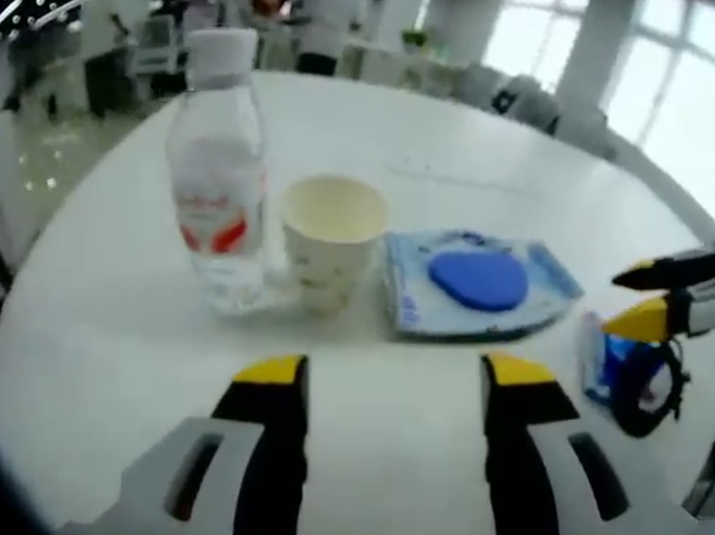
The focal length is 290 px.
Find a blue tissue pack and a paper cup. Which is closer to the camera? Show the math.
Blue tissue pack: at (467, 286), depth ≈ 24.8 cm
Paper cup: at (335, 216), depth ≈ 17.9 cm
Comparison: 17.9 < 24.8
Closer: paper cup
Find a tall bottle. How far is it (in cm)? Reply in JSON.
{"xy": [217, 137], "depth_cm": 11.0}
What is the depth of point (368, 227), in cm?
17.7
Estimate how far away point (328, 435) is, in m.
0.14
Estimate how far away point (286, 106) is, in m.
0.52
